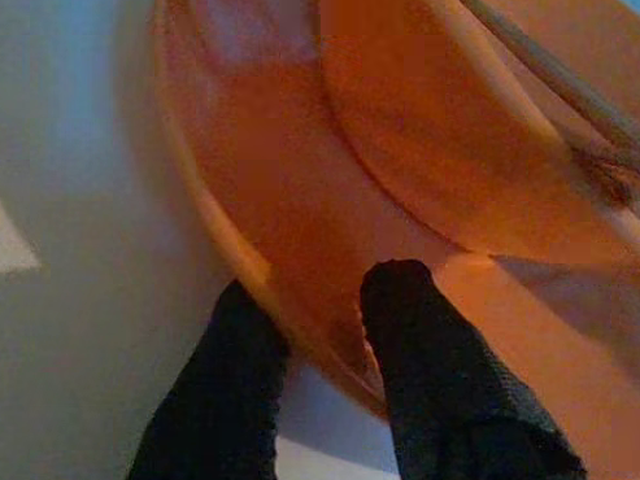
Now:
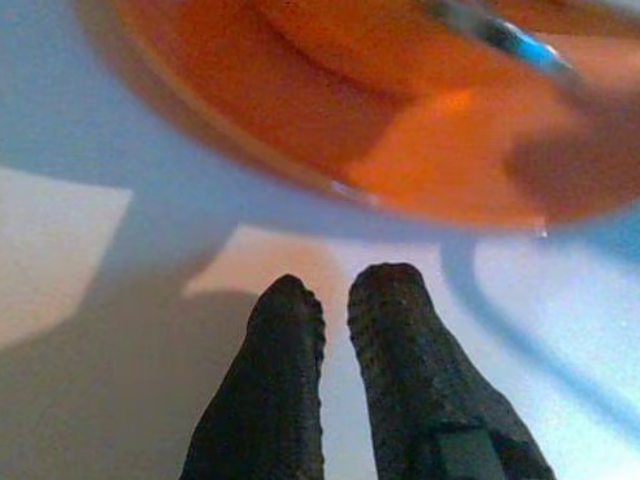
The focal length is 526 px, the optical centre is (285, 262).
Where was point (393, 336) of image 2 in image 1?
on the gripper
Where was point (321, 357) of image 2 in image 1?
on the gripper
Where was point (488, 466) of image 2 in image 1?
on the gripper
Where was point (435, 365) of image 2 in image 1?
on the gripper
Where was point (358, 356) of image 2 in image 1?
on the gripper
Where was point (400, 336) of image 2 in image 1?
on the gripper
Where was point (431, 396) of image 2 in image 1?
on the gripper
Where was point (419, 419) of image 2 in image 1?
on the gripper
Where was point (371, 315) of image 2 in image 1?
on the gripper
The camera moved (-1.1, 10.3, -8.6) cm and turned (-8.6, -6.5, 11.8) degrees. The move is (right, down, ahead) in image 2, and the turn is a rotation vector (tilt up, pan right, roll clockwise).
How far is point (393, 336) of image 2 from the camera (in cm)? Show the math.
Match in image 1: it moves with the camera, so can't triangulate
Depth by eye ≈ 7.7 cm
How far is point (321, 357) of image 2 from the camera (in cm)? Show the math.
Match in image 1: it moves with the camera, so can't triangulate
Depth by eye ≈ 8.6 cm
